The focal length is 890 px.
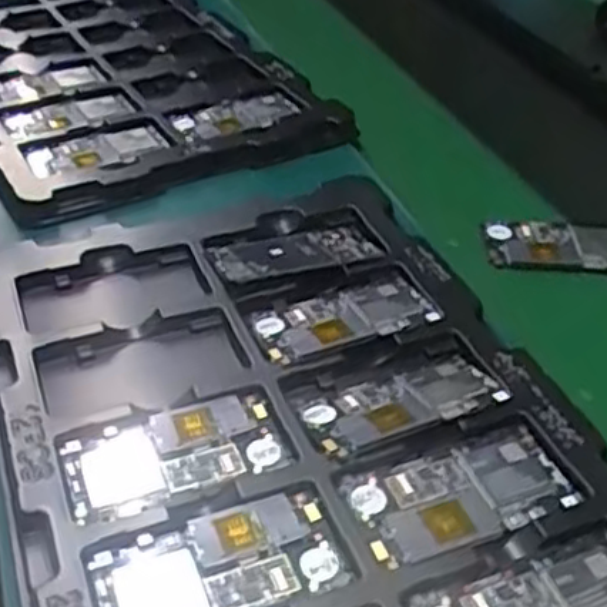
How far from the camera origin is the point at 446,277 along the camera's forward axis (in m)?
0.667

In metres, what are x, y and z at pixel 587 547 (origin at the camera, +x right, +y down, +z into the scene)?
(0.151, 0.129, 0.482)

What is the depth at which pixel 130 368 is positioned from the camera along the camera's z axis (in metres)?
0.596

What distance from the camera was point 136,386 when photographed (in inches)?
22.57

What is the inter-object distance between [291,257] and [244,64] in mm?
362

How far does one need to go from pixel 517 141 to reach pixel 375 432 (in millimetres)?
1321

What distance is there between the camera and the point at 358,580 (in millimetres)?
462

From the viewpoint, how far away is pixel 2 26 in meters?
1.046

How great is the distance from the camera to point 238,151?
807 mm

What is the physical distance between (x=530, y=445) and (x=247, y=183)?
36.2 centimetres

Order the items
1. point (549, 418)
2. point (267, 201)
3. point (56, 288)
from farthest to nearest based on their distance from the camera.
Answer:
point (267, 201)
point (56, 288)
point (549, 418)

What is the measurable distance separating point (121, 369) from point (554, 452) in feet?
0.923

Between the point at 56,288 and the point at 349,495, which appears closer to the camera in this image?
the point at 349,495

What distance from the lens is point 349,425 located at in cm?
54.5

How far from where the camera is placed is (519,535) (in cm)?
48.8

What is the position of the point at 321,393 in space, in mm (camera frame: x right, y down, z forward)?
(11, 58, 573)

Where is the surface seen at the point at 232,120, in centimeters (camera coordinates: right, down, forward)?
(-6.7, -17.4, 83.9)

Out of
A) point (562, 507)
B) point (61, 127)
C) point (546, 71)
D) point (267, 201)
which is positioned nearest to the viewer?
point (562, 507)

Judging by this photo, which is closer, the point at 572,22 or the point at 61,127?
the point at 61,127

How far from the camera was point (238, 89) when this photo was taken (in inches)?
36.34

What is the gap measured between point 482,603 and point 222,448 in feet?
0.554

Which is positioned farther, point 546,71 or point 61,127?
point 546,71

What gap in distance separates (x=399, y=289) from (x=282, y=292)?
3.34 inches
